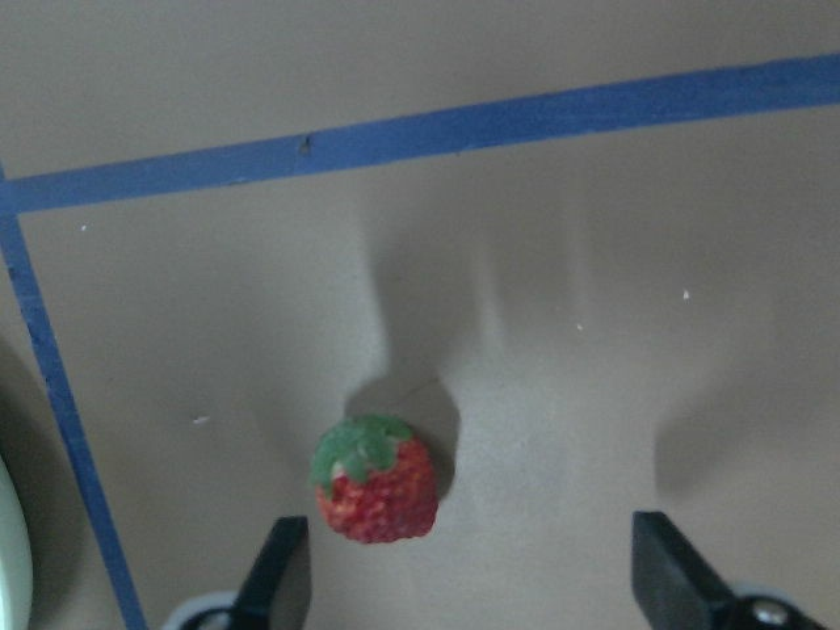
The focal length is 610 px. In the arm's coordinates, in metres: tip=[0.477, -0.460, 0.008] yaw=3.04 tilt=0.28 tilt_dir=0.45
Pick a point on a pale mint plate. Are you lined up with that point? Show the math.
Pale mint plate: pixel (16, 558)
Where the gripper would land: (475, 510)
Gap right in the picture ≈ -0.143 m
Gap up in the picture ≈ -0.021 m
Picture right, in the arm's axes = (cos(yaw), sin(yaw)) = (cos(3.04), sin(3.04)) = (-0.995, 0.101)
Picture up, in the arm's axes = (-sin(yaw), cos(yaw)) = (-0.101, -0.995)
Move = gap right × picture right + gap up × picture up = -0.143 × (-0.995, 0.101) + (-0.021) × (-0.101, -0.995) = (0.144, 0.006) m
New position = tip + move = (0.477, -0.460) + (0.144, 0.006) = (0.621, -0.454) m
Length of the move = √(0.144² + 0.006²) = 0.144 m
Lined up (within 0.02 m)? 0.144 ≥ 0.02, so no
